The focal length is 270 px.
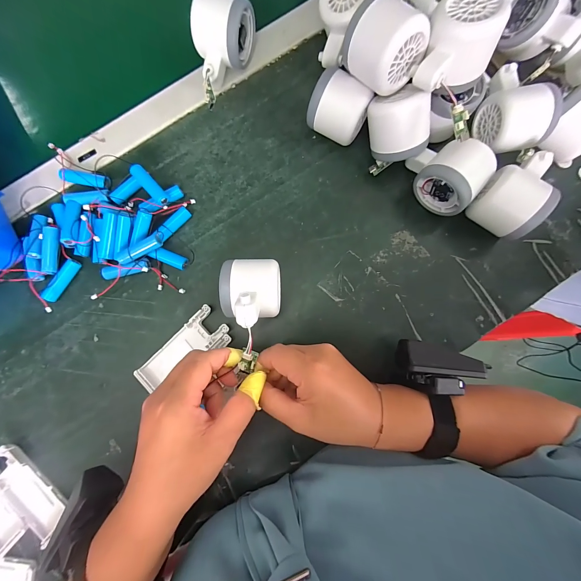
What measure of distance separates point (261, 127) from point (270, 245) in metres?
0.146

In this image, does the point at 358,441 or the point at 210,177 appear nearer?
the point at 358,441

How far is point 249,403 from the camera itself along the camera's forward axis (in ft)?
0.701

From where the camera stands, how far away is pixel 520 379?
930 mm

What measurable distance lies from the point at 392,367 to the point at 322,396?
116mm

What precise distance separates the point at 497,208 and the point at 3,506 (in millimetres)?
589

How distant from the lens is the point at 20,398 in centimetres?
29.6

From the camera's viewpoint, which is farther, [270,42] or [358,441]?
[270,42]

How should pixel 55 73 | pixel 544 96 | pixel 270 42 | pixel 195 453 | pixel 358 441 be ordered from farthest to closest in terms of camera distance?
pixel 55 73, pixel 270 42, pixel 544 96, pixel 358 441, pixel 195 453

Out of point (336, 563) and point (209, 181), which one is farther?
point (209, 181)

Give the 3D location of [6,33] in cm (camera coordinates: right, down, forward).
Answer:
(-45.9, -41.6, 43.4)

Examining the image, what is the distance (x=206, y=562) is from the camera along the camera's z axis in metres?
0.215

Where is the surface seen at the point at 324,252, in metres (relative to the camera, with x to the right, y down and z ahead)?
(0.039, -0.043, 0.308)

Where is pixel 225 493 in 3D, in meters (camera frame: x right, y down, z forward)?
(-0.068, 0.212, 0.280)

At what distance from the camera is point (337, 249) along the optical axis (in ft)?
1.011

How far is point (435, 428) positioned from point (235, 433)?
16.4 centimetres

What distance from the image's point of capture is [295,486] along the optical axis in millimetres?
250

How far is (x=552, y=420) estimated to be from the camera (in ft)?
0.739

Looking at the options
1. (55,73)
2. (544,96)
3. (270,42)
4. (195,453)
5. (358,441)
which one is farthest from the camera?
(55,73)

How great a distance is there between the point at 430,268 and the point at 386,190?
102 mm

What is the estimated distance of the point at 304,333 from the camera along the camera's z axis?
301 millimetres

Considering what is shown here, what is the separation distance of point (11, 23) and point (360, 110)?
0.607 meters

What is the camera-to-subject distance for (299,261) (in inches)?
12.13
